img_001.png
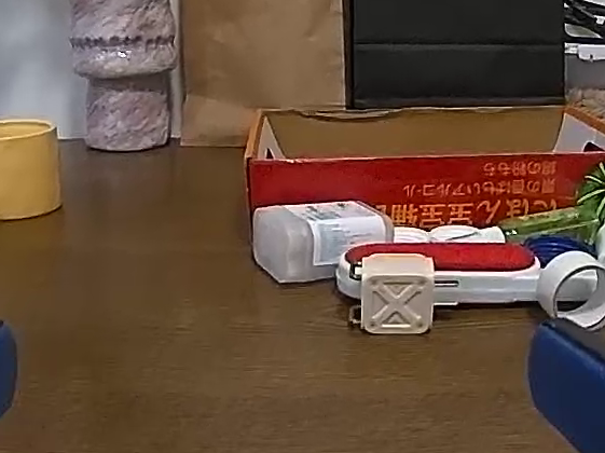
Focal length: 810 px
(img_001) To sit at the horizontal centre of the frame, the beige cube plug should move left.
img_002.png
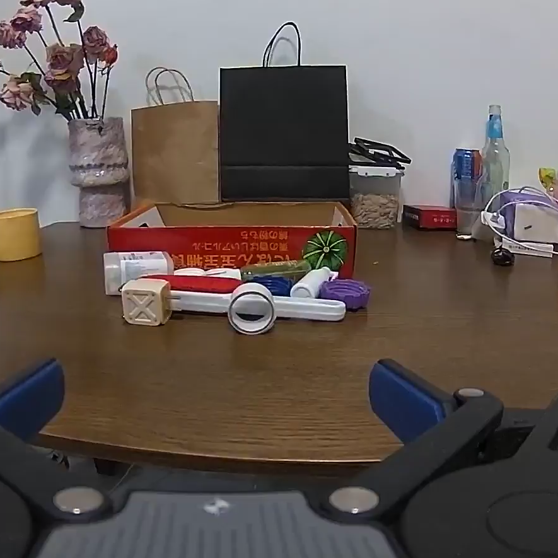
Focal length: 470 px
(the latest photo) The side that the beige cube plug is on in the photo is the left.
